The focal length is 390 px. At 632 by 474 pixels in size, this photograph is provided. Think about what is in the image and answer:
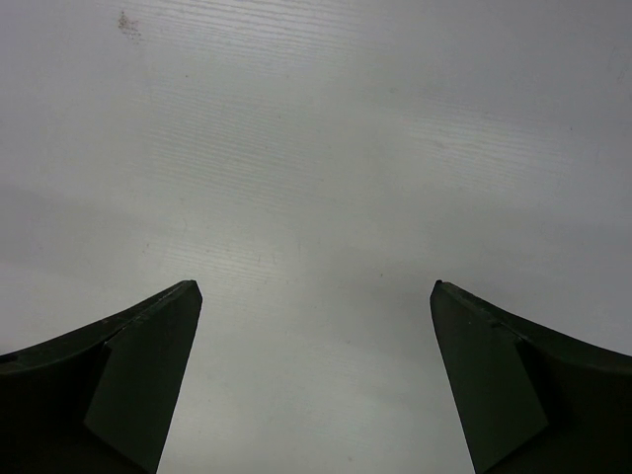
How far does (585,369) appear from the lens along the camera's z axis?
6.3cm

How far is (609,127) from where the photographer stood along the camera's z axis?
26.6cm

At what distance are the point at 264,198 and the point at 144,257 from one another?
0.122 m

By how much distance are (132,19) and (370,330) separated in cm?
30.6

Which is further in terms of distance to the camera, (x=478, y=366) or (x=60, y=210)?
(x=60, y=210)

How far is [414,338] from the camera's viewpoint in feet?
1.083

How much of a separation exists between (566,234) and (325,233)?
0.598ft

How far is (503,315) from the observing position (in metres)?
0.104

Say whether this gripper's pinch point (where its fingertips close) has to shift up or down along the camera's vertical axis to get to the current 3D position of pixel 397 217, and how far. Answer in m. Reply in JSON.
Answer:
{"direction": "up", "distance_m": 0.034}

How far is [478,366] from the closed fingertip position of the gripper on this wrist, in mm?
65

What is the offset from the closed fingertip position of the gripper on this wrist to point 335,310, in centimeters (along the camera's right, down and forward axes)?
(1.9, 4.3, 18.3)

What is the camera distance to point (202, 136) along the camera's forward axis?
0.303 metres

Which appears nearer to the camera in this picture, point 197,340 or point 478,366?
point 478,366

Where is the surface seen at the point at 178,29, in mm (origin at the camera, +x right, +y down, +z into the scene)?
(-98, -151, 282)

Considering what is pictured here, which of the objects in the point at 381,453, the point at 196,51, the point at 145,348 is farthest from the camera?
the point at 381,453

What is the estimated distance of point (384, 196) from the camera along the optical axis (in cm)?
29.9

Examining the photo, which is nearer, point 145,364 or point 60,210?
point 145,364

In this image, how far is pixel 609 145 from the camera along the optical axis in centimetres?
27.0

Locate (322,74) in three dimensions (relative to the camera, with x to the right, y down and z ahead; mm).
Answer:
(7, -116, 279)

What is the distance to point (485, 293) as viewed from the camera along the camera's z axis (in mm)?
311

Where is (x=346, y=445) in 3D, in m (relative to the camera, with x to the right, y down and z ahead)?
(0.032, 0.202, 0.371)

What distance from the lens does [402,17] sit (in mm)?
262

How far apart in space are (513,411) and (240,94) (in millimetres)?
269

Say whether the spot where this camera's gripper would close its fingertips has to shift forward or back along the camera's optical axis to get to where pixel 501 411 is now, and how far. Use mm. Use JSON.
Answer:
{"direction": "back", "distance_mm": 57}

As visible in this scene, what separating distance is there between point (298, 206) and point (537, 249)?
18.7cm

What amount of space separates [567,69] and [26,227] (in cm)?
45.0

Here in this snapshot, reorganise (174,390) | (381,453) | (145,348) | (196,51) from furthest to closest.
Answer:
(381,453) → (196,51) → (174,390) → (145,348)
